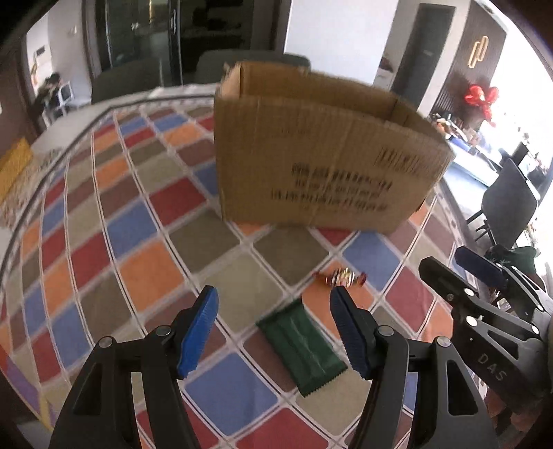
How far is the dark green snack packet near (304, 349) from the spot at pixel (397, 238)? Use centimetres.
20.1cm
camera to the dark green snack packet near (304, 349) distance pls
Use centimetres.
17.2cm
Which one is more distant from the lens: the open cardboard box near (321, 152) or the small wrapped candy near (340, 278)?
the small wrapped candy
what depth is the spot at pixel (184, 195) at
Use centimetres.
26.5cm
